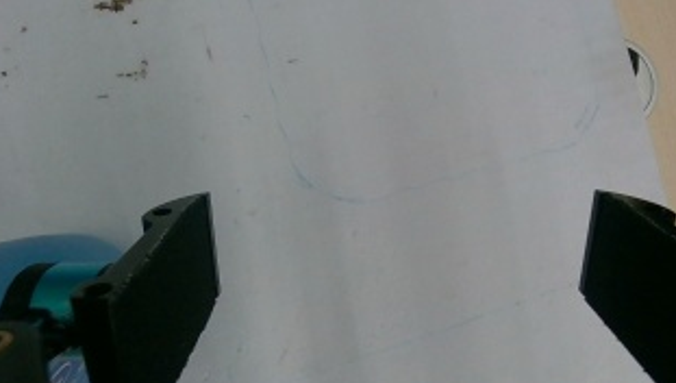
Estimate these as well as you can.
### Where along the depth axis is point <424, 292>, counting from the camera?
23.3 centimeters

### Where along the depth axis is point <18, 3>, counting from the camera?
21.2 centimeters

### Where along the depth axis is point <11, 299>, counting from the camera?
7.5 centimeters

### Where along the depth axis is point <529, 203>, counting from the camera?
24.6 centimeters

